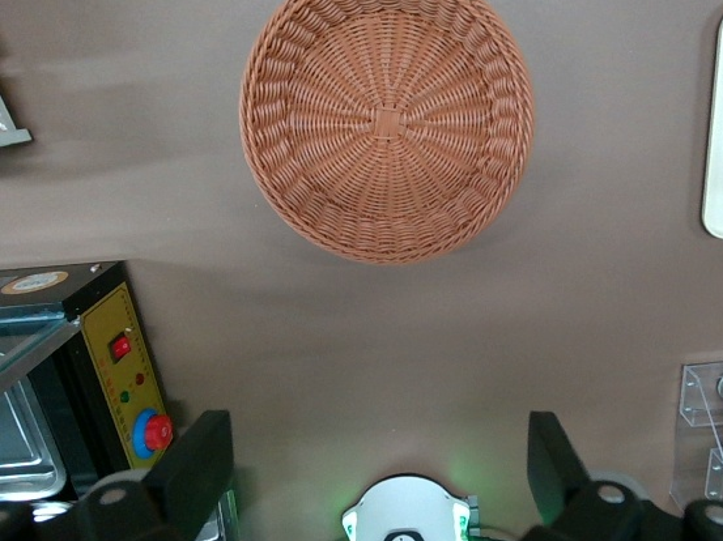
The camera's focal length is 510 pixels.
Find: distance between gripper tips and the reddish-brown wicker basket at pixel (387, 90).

43.7 cm

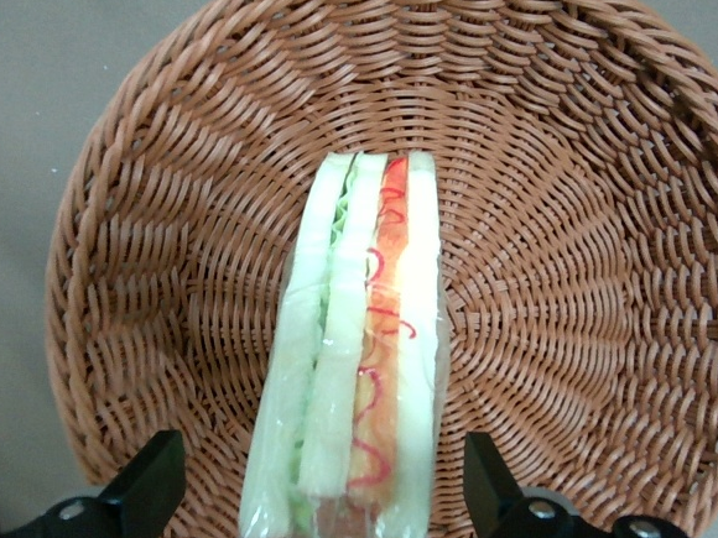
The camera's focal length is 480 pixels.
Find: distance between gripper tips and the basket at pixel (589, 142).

17.5 cm

